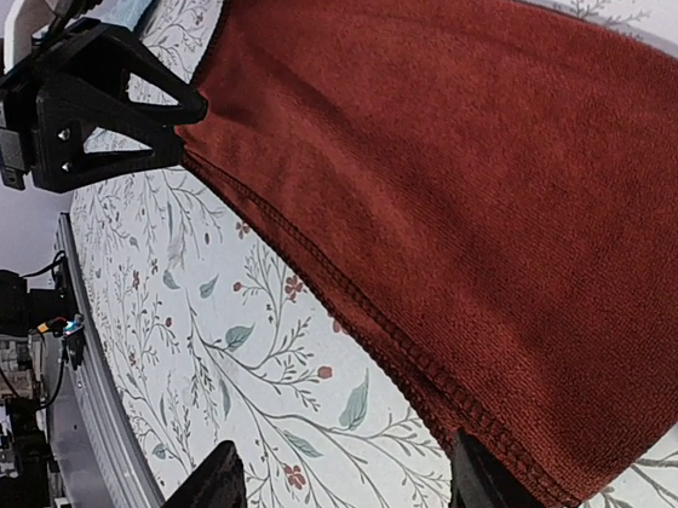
lens-to-maroon towel at 473,166 distance (millimetres):
137
lens-to-point at 33,431 distance (millimetres):
2439
lens-to-point at 110,44 distance (millimetres):
188
lens-to-point at 351,94 distance (millimetres):
178
lens-to-point at 517,57 distance (millimetres):
126
lens-to-point at 57,457 distance (millimetres):
695
the point at 351,51 z-depth (millimetres):
179
